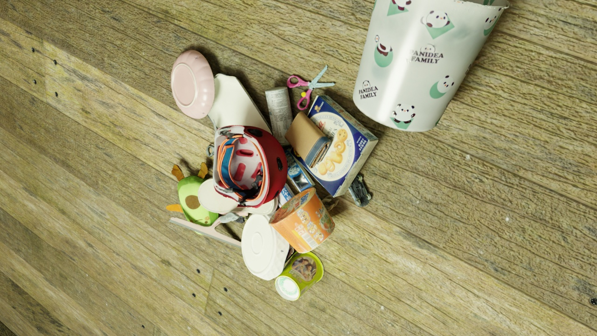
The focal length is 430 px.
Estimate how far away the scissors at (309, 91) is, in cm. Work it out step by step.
Edge pixels: (286, 84), (327, 67)
Physical size across the view ≈ 10.9 cm
Size in the image = √((327 − 286)² + (84 − 67)²) = 44 px
Depth = focal length × physical size / size in the image = 430 × 10.9 / 44 = 106.5 cm
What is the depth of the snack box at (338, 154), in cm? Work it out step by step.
Edge pixels: (307, 113), (364, 163)
Physical size across the view ≈ 18.4 cm
Size in the image = √((364 − 307)² + (163 − 113)²) = 76 px
Depth = focal length × physical size / size in the image = 430 × 18.4 / 76 = 104.1 cm
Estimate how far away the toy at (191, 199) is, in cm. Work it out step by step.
Edge pixels: (203, 162), (203, 226)
Physical size across the view ≈ 20.0 cm
Size in the image = 226 − 162 = 64 px
Depth = focal length × physical size / size in the image = 430 × 20.0 / 64 = 134.4 cm
